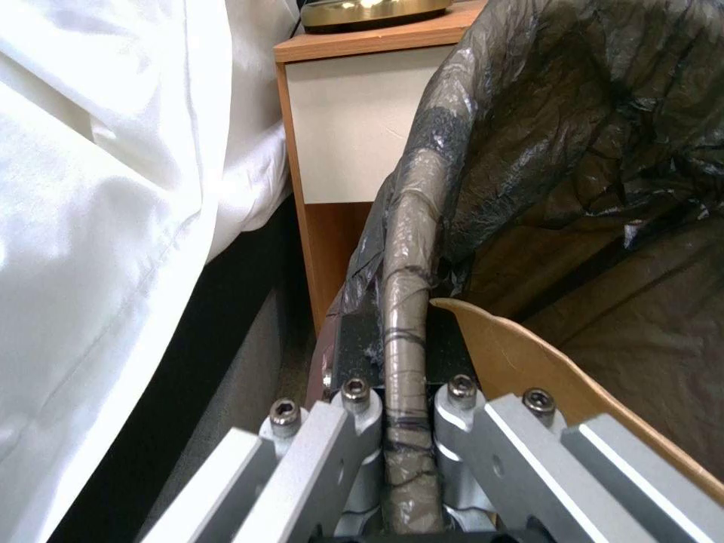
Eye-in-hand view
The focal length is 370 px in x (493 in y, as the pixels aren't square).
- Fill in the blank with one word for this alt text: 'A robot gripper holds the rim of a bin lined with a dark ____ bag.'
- plastic
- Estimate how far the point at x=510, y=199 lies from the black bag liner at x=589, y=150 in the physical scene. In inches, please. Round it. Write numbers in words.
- two inches
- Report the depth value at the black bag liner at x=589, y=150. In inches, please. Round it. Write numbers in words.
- seven inches
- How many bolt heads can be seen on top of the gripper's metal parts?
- Four
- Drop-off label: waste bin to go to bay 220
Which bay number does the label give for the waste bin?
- Bay 220
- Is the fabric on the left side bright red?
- No, it's white.
